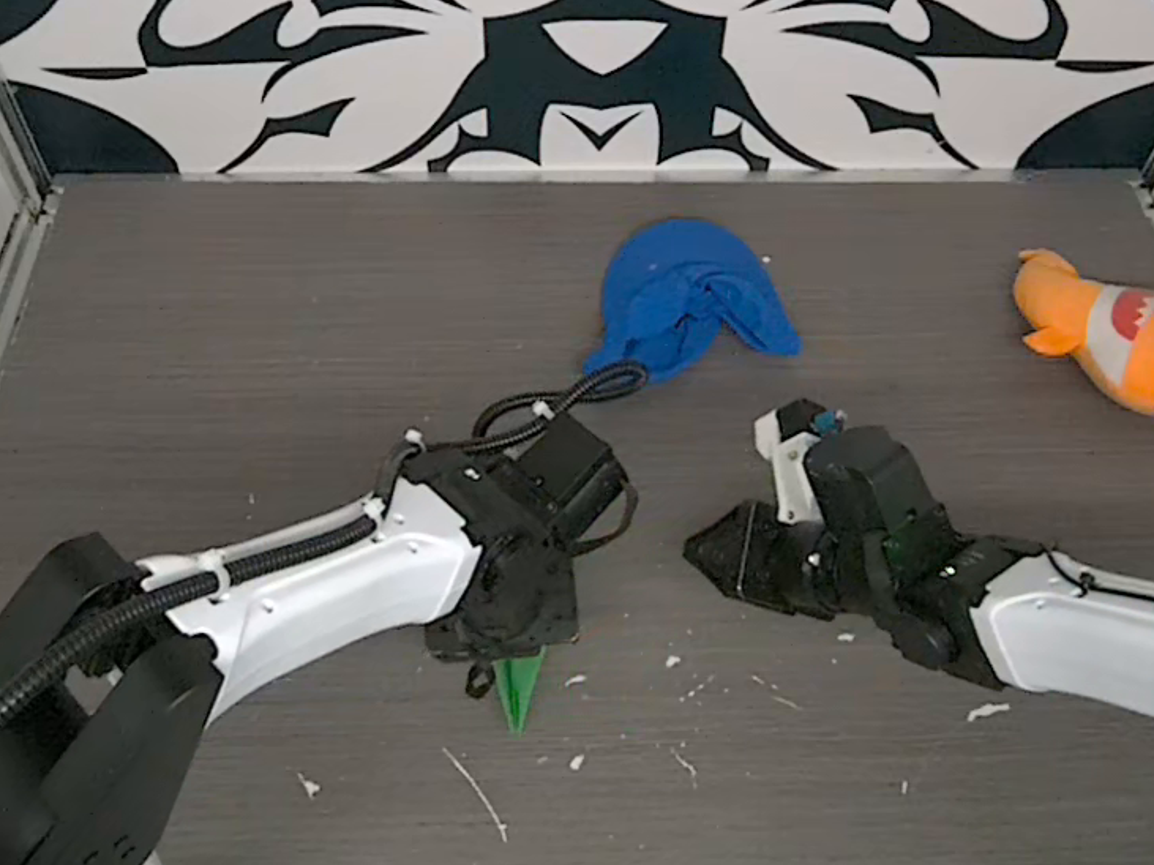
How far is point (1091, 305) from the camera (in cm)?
104.9
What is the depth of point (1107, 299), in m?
1.047
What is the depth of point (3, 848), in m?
0.445
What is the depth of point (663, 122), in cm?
124.3
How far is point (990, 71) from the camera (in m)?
1.200
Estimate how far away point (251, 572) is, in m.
0.523
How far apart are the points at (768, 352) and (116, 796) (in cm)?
73.9
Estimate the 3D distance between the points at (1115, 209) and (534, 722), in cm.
82.7
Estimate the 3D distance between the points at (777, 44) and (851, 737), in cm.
64.5
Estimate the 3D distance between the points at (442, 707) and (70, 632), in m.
0.426
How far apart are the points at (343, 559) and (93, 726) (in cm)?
13.5
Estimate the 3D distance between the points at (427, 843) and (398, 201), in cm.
65.0
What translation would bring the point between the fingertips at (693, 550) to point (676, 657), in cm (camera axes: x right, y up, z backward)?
-1.2, -8.4, -0.8
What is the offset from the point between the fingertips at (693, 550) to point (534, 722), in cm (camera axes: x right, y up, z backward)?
-12.0, -11.5, 4.4
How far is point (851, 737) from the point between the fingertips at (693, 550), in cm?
17.5
